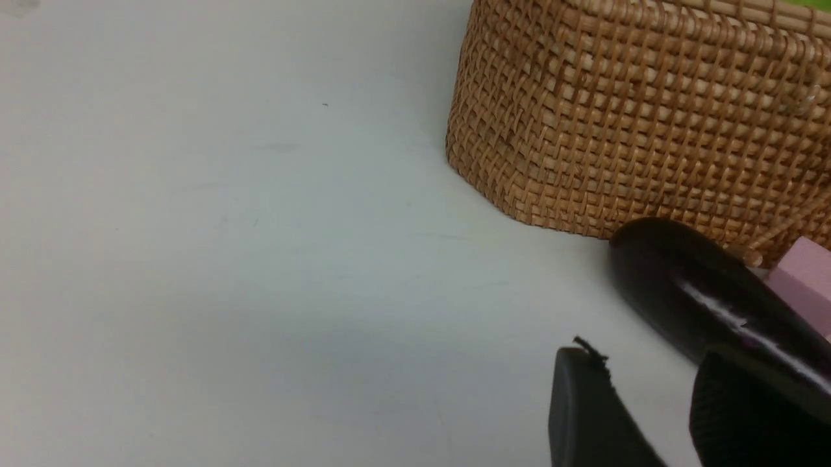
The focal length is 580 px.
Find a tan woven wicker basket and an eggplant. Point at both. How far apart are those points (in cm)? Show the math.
Tan woven wicker basket: pixel (641, 109), depth ≈ 26.1 cm
Eggplant: pixel (691, 289), depth ≈ 25.2 cm
Gap in the image plane ≈ 8.1 cm
Depth gap = 26.1 − 25.2 = 0.9 cm
Distance = √(gap in the image plane² + depth gap²) = √(8.1² + 0.9²) = 8.1 cm
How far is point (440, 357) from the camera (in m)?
0.244
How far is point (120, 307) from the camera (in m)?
0.233
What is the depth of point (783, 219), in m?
0.287
